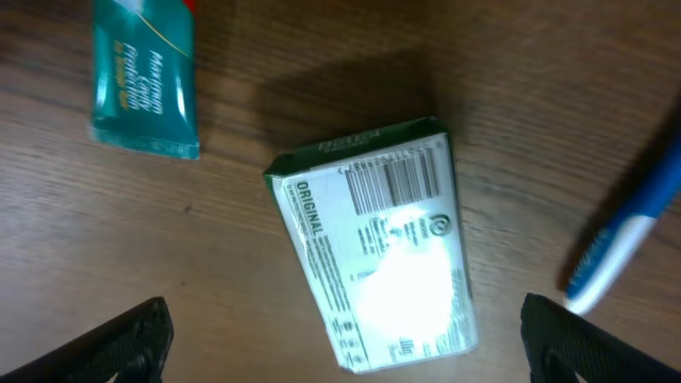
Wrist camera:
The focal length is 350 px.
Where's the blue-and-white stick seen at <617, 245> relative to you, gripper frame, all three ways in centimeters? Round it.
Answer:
The arm brings its fingertips to the blue-and-white stick seen at <617, 245> by translating the gripper 10 cm to the right, 0 cm up and 3 cm forward.
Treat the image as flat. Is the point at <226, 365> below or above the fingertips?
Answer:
The point at <226, 365> appears below the fingertips in the image.
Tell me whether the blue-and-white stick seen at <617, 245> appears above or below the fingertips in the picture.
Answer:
In the picture, the blue-and-white stick seen at <617, 245> is above the fingertips.
